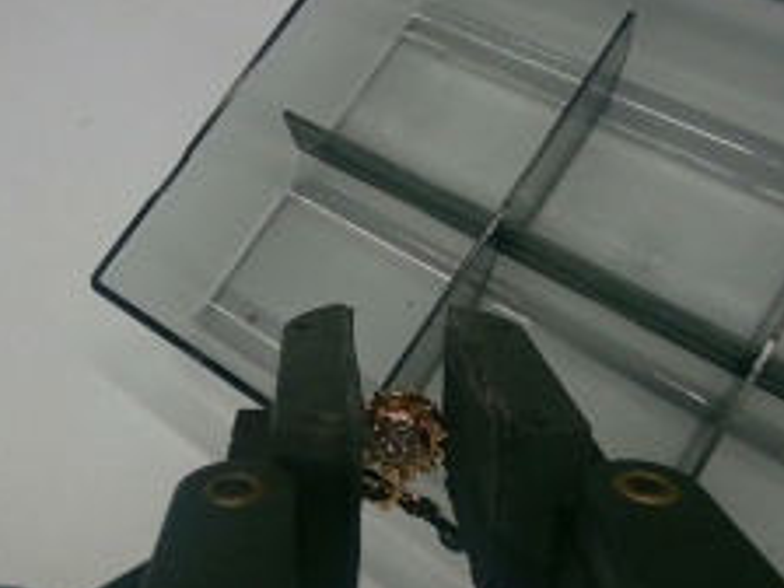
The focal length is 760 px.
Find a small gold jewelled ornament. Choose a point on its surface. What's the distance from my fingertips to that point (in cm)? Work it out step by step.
Where the fingertips would meet: pixel (390, 383), depth ≈ 11.2 cm
Small gold jewelled ornament: pixel (400, 446), depth ≈ 9.3 cm
Ahead = object depth - fingertip depth = 9.3 - 11.2 = -1.9 cm
Right of the fingertips ≈ 0.0 cm
Down from the fingertips ≈ 0.6 cm
Distance = sqrt(ahead^2 + right^2 + down^2) = sqrt((-1.9)^2 + 0.0^2 + 0.6^2) = 2.0 cm
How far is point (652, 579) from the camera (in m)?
0.06
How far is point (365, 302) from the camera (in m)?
0.19
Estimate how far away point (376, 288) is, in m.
0.19
